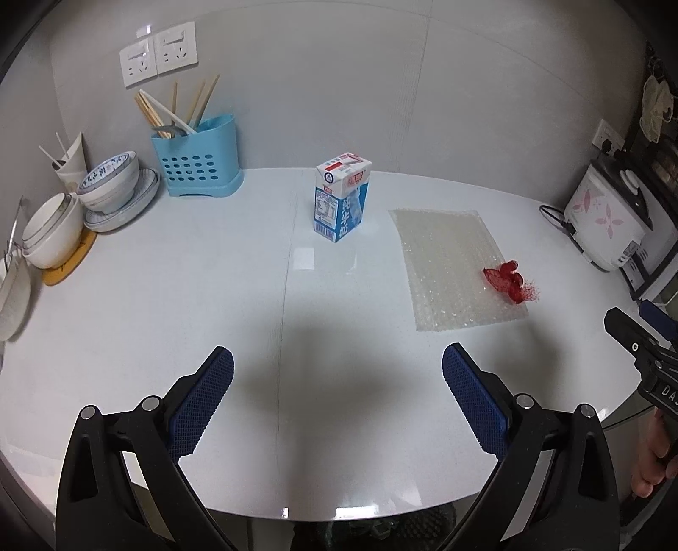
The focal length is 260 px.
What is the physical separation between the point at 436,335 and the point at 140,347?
0.363 metres

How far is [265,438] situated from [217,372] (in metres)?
0.172

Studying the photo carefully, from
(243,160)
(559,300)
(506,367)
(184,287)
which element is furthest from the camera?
(243,160)

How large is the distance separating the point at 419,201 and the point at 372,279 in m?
0.212

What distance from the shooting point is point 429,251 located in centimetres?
36.9

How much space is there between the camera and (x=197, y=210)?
401mm

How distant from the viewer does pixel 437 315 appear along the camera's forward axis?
0.306 m

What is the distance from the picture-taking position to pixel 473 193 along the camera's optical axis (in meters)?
0.493

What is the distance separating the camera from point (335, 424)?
226mm

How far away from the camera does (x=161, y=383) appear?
0.228 meters

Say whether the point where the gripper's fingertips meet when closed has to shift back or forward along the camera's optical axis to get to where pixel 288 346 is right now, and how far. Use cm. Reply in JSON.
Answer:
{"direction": "forward", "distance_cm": 14.2}

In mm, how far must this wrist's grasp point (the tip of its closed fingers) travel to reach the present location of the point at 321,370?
143

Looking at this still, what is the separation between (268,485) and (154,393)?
15.8 cm

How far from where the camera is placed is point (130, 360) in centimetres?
23.5

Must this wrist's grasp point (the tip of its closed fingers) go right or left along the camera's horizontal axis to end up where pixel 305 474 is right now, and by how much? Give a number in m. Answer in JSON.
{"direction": "left", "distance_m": 0.029}

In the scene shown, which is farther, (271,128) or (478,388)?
(271,128)

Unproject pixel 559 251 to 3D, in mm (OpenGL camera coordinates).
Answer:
(494, 60, -417)

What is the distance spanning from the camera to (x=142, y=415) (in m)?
0.054

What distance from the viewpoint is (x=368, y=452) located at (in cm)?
21.0

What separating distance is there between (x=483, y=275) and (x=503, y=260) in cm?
7.0

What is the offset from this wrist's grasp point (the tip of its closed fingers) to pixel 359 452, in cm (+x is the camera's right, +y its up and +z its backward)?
(2.2, -13.1, -7.9)

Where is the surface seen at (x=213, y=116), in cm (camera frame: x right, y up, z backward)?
(-22.6, 29.8, -37.4)

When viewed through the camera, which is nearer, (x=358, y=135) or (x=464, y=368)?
(x=464, y=368)

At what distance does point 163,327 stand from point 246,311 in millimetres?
114

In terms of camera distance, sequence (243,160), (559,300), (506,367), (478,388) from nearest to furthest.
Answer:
1. (478,388)
2. (506,367)
3. (559,300)
4. (243,160)

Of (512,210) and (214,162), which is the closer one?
(214,162)

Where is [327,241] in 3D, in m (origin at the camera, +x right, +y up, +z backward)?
(-0.013, 0.052, -0.369)
